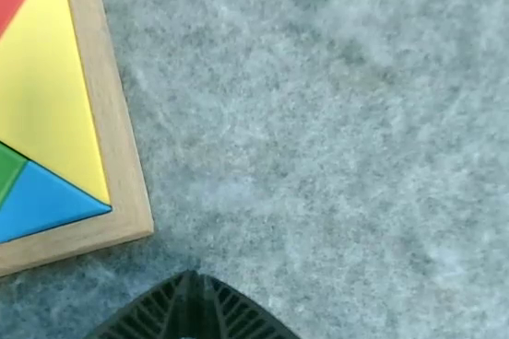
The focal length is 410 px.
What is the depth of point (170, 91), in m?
0.14
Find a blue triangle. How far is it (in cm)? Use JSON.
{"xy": [41, 204], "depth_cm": 13.6}
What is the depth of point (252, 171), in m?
0.14
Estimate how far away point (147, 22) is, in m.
0.15
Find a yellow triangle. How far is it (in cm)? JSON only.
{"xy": [26, 98], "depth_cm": 14.1}
